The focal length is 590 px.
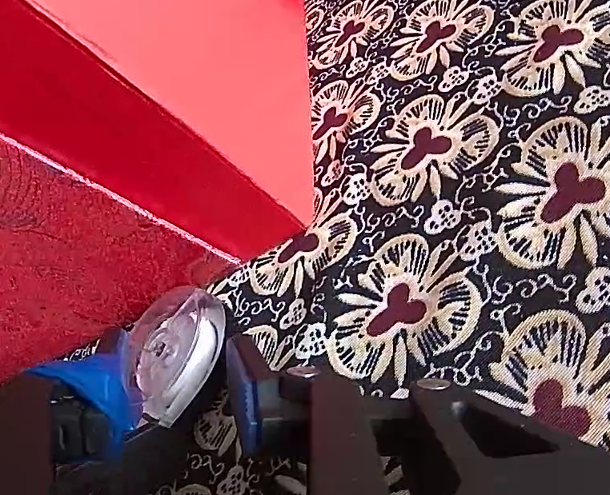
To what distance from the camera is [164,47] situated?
0.523 ft

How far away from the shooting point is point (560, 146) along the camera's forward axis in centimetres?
13.3

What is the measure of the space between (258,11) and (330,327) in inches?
5.35

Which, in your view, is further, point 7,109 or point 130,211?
point 130,211

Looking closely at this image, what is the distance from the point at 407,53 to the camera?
196 mm

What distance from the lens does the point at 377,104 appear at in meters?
0.193

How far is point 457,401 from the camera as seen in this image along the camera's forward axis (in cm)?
8.6

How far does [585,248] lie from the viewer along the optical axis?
0.116 metres

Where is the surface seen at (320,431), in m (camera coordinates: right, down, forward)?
(0.003, 0.025, 0.078)

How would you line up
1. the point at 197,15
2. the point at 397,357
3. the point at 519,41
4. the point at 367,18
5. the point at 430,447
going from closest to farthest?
1. the point at 430,447
2. the point at 397,357
3. the point at 519,41
4. the point at 197,15
5. the point at 367,18

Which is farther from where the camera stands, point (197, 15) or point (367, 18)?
point (367, 18)

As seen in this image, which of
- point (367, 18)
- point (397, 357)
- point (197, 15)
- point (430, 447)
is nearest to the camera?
point (430, 447)

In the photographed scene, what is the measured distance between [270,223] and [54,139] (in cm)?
6.8

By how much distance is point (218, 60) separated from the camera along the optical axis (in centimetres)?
18.1

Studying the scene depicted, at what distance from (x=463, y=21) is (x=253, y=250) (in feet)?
0.335

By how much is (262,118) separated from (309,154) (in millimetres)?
24

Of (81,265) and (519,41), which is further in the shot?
(81,265)

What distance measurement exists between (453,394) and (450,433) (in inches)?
0.46

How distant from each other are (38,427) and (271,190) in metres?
0.113

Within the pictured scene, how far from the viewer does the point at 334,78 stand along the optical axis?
222 millimetres

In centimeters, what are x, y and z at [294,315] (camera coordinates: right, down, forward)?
(-0.3, 1.9, 16.8)

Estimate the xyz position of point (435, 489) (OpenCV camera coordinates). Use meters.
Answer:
(0.019, 0.032, 0.074)

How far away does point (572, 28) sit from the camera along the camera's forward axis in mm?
146
